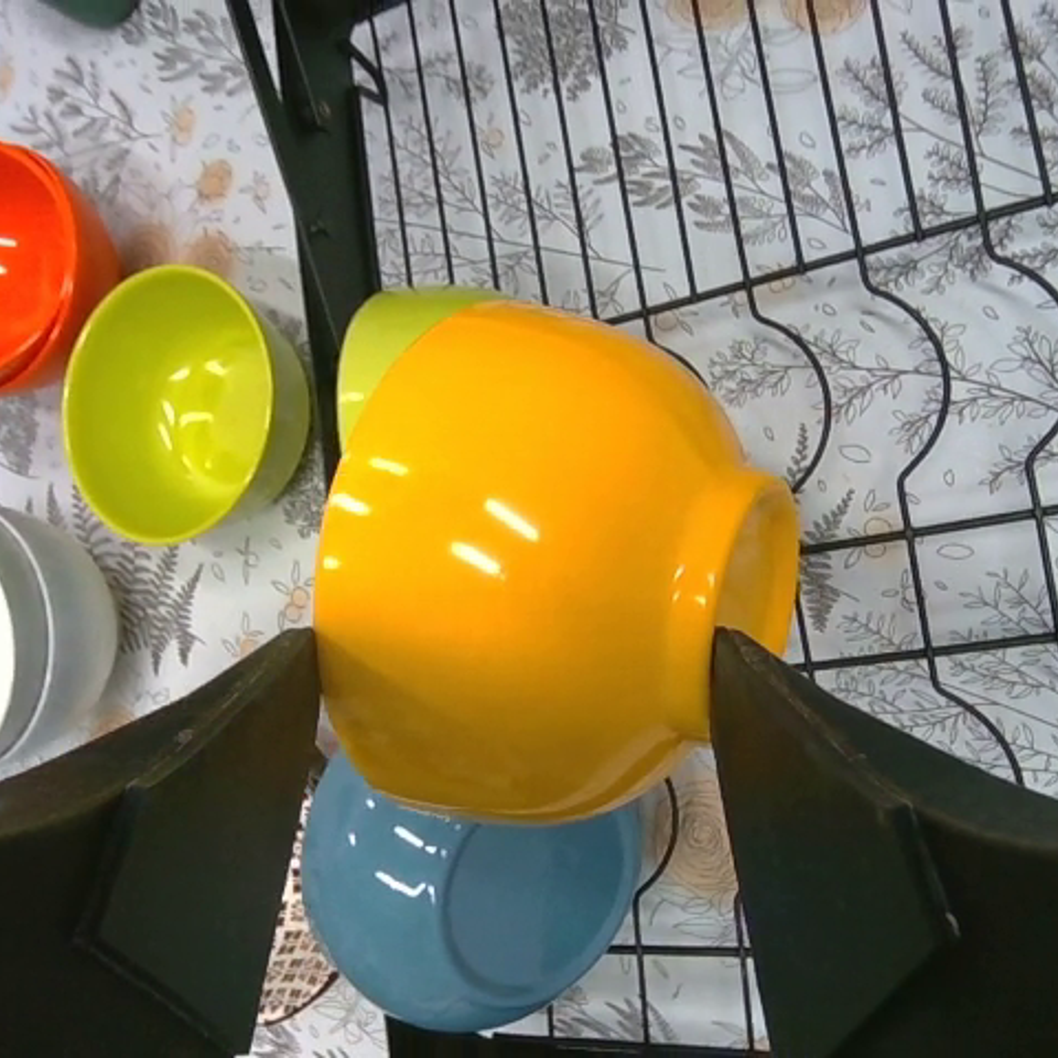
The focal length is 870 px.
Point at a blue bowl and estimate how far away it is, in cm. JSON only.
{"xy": [461, 924], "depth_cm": 23.3}
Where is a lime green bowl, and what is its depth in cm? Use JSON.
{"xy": [186, 402], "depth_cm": 39.3}
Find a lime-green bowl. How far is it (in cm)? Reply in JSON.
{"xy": [393, 320], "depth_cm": 24.3}
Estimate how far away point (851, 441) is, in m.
0.29
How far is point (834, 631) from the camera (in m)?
0.29
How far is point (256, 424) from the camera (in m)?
0.38
